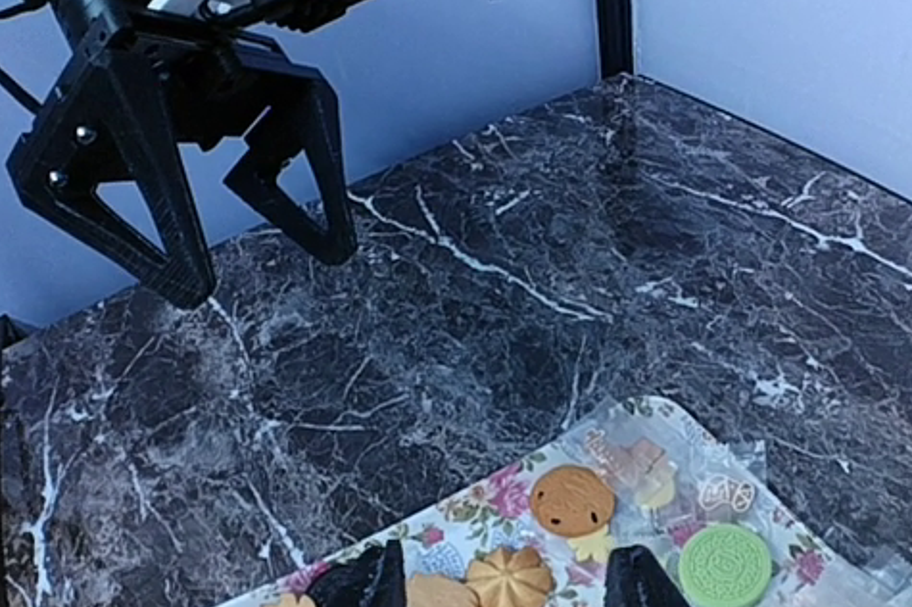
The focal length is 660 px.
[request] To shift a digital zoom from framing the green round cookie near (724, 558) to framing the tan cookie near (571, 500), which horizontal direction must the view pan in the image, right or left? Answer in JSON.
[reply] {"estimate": "left"}
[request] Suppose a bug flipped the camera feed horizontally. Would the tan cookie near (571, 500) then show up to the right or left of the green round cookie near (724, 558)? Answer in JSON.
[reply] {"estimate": "right"}
